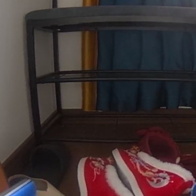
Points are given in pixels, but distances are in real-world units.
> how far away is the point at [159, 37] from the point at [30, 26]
563 mm
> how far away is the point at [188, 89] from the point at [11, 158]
817 mm
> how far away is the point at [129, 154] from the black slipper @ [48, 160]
253 mm
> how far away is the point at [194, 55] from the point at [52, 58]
636 mm
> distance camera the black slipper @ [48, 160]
687 mm
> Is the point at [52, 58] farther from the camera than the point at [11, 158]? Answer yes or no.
yes
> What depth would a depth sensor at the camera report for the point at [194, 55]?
1018 mm
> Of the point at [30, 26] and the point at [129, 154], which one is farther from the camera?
the point at [30, 26]
